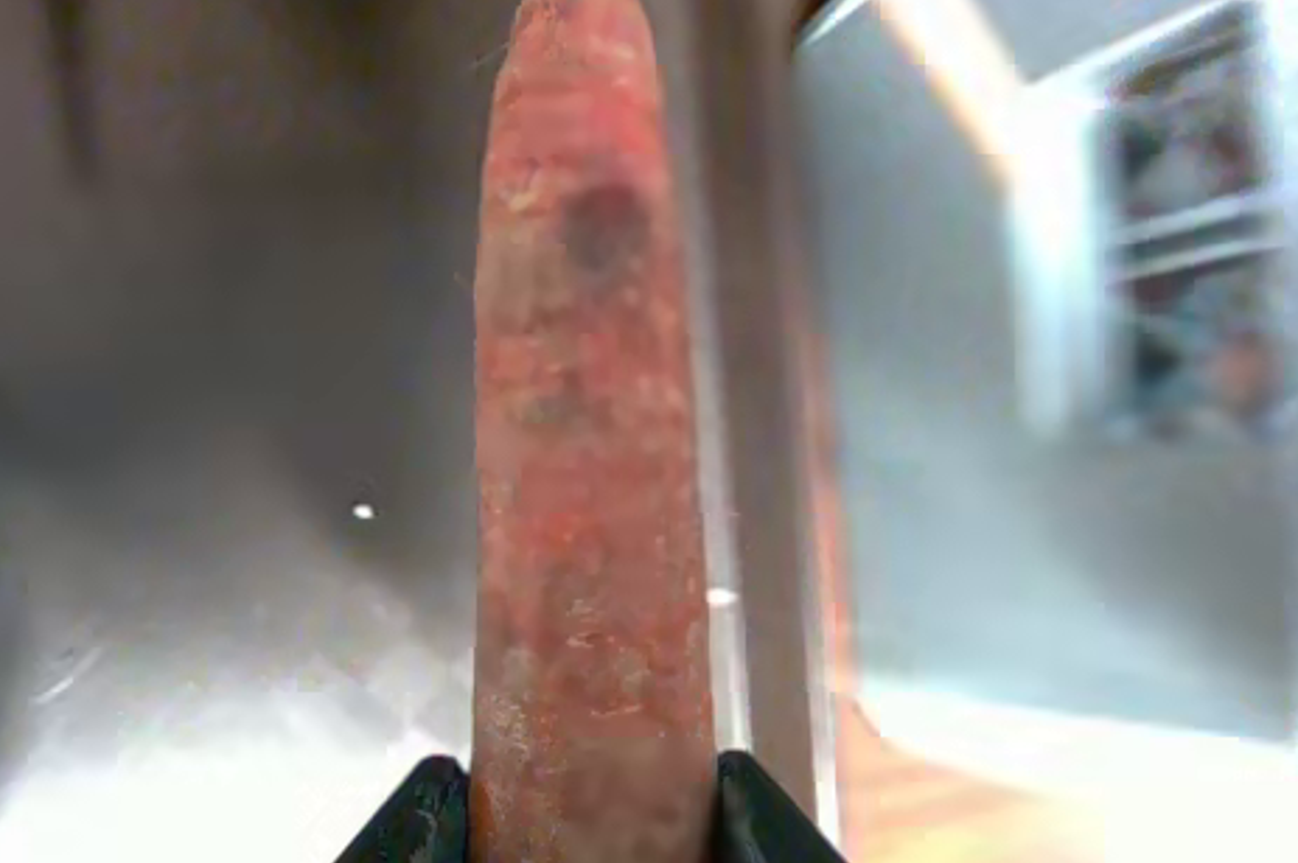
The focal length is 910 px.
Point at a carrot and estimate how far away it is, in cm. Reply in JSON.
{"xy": [595, 749], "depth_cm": 7.8}
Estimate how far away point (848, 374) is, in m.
0.201
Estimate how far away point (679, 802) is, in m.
0.078
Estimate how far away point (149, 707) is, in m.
0.161
